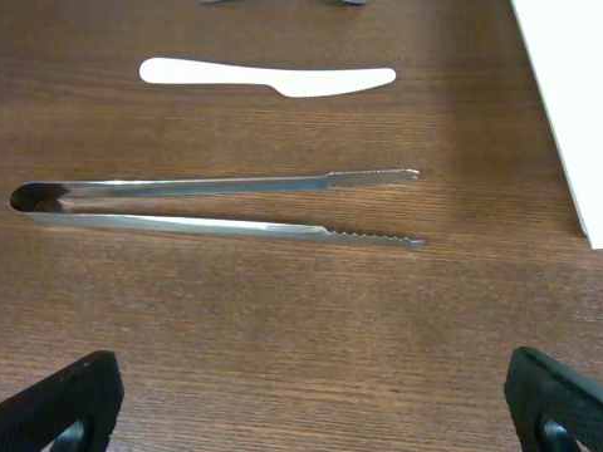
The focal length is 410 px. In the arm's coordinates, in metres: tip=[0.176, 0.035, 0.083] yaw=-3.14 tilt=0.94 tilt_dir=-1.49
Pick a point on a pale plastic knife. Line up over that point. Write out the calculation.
Pale plastic knife: at (168, 70)
Spot straight below the gripper: (335, 402)
Error right in the picture ≈ -0.115 m
Error up in the picture ≈ 0.214 m
Picture right, in the arm's axes = (cos(yaw), sin(yaw)) = (cos(-3.14), sin(-3.14)) = (-1.000, -0.002)
Picture up, in the arm's axes = (-sin(yaw), cos(yaw)) = (0.002, -1.000)
Move = error right × picture right + error up × picture up = -0.115 × (-1.000, -0.002) + 0.214 × (0.002, -1.000) = (0.115, -0.214) m
New position = tip + move = (0.176, 0.035) + (0.115, -0.214) = (0.291, -0.179) m
Distance to move = √(0.115² + (-0.214)²) = 0.243 m
Lined up already (within 0.02 m)? 0.243 ≥ 0.02, so no
